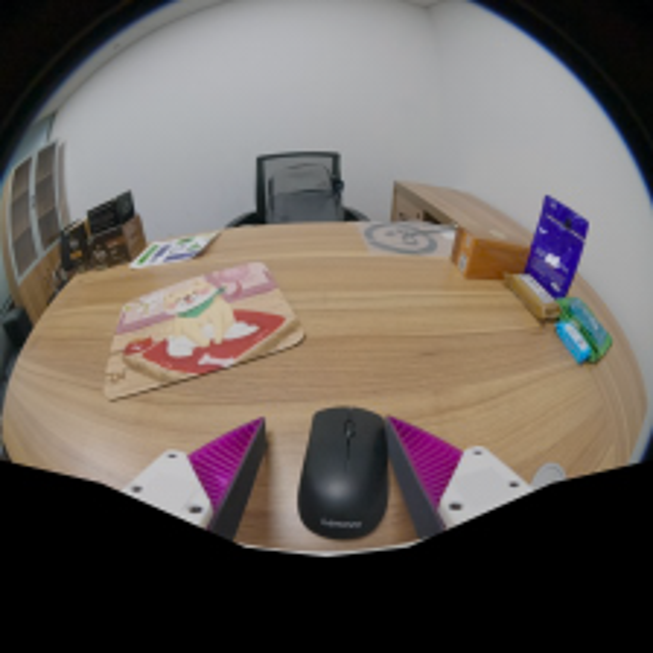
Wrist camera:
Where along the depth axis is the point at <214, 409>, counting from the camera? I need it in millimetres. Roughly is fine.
About 209 millimetres.
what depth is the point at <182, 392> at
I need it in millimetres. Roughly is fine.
About 220 millimetres.
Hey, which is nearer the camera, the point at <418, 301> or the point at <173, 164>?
The point at <418, 301>.
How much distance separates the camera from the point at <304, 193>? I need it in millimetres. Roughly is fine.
About 1021 millimetres.
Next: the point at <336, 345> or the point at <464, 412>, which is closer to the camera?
The point at <464, 412>.
